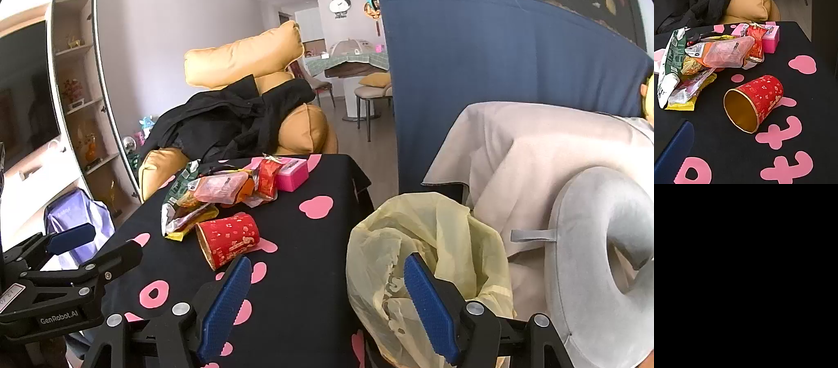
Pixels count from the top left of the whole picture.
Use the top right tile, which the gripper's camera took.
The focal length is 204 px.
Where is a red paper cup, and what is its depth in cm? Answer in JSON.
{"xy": [754, 102], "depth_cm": 27.8}
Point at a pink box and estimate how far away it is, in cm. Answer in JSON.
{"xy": [771, 36], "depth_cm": 48.3}
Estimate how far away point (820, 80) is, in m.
0.414
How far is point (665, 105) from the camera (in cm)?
34.1
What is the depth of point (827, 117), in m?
0.331
